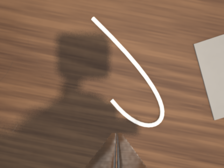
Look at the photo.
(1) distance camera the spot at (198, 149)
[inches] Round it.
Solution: 9 inches.
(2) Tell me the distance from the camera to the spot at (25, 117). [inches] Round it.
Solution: Approximately 9 inches.
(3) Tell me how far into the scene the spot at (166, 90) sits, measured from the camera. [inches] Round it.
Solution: Somewhere near 9 inches.
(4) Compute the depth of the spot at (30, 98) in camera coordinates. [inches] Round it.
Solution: It's about 9 inches away.
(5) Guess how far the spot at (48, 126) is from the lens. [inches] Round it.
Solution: Close to 9 inches.
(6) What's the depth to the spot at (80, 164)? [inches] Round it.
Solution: It's roughly 9 inches from the lens.
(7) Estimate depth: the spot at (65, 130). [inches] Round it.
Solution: Depth: 9 inches.
